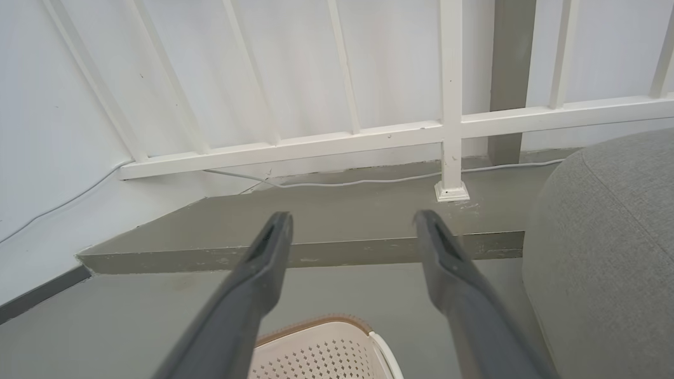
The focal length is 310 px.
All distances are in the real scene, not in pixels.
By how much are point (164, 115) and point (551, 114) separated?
921 millimetres

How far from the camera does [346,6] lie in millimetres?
769

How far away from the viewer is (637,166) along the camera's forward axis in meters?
0.29

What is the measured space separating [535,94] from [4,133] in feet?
4.11

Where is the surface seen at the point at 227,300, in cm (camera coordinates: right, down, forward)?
(-2.6, 2.7, 7.4)

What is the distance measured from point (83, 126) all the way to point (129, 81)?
0.505ft

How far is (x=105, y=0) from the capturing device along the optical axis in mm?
700

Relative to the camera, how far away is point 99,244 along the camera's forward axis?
0.87 metres

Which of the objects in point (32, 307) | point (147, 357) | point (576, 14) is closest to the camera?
point (576, 14)

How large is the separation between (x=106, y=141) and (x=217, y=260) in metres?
0.42

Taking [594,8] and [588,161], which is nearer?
[588,161]

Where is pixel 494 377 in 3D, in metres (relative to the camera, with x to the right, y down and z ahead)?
(0.031, 0.037, 0.059)

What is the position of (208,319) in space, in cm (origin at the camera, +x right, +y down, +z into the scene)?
(-2.9, 2.9, 6.9)

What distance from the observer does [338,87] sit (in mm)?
875

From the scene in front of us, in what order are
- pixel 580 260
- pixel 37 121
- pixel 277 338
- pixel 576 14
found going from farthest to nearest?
pixel 37 121
pixel 576 14
pixel 277 338
pixel 580 260

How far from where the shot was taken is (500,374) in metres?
0.06

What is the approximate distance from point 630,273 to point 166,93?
38.08 inches

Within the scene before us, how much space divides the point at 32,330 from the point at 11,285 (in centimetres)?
14.7

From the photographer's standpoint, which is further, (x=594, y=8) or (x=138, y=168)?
(x=138, y=168)

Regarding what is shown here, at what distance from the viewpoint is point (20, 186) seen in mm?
730

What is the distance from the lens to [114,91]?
76.2cm

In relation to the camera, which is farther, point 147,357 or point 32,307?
point 32,307

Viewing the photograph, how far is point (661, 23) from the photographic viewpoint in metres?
0.64
